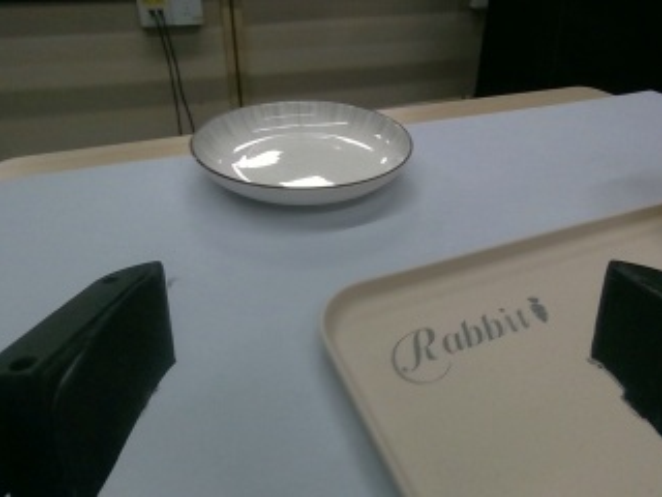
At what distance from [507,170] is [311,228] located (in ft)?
0.650

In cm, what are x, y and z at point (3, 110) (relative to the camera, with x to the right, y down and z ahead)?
(-88.9, -37.3, 121.6)

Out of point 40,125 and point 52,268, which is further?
point 40,125

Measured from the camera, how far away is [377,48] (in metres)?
1.555

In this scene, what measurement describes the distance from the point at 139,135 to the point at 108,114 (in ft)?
0.332

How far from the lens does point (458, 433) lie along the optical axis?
19.3cm

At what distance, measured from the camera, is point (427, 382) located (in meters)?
0.214

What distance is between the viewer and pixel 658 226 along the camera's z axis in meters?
0.327

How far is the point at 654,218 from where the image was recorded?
0.331m

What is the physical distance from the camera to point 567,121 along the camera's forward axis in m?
0.504

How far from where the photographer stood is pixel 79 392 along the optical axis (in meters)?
0.062

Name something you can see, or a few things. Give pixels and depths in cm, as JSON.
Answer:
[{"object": "plate", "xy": [303, 150], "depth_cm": 41.2}]

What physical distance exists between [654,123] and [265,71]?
120.6cm

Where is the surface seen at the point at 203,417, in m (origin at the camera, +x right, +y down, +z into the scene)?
(-0.057, 0.076, 0.201)

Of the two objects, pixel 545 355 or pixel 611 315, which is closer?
pixel 611 315

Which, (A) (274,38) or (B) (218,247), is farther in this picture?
(A) (274,38)

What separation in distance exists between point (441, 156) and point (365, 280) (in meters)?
0.214

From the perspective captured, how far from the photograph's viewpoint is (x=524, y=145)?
1.463 ft
